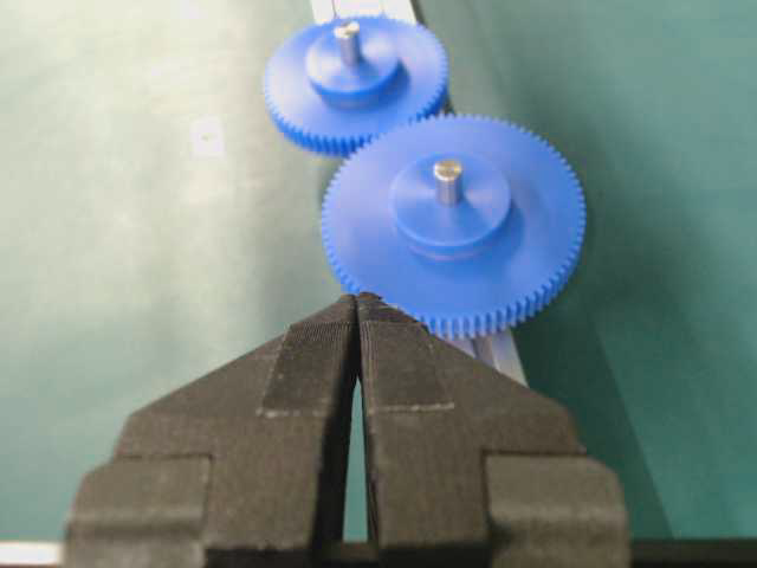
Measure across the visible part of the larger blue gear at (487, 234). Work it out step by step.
True size: about 12.0 cm
Opposite edges: (342, 166), (570, 274)
Apparent size = sqrt((570 - 342)^2 + (274 - 166)^2) = 252 px
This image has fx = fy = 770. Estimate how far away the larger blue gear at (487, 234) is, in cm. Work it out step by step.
Depth = focal length * true size / apparent size = 770 * 12.0 / 252 = 36.7 cm
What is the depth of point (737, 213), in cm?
39.3
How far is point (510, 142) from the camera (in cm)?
36.7
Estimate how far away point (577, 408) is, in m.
0.349
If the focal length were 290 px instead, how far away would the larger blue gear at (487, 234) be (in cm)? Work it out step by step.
Depth = focal length * true size / apparent size = 290 * 12.0 / 252 = 13.8 cm
